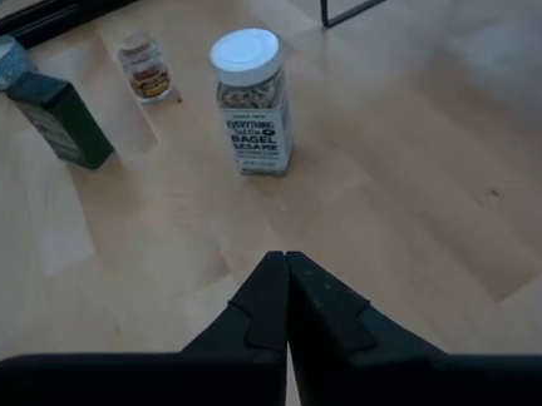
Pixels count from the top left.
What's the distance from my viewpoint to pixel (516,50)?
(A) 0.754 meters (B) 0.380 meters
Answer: (B)
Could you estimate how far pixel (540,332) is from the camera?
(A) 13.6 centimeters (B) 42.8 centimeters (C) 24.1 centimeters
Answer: (C)
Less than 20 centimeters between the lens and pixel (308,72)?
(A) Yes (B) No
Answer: (B)
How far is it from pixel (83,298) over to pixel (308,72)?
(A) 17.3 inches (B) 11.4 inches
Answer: (B)
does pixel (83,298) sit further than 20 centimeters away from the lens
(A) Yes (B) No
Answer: (A)
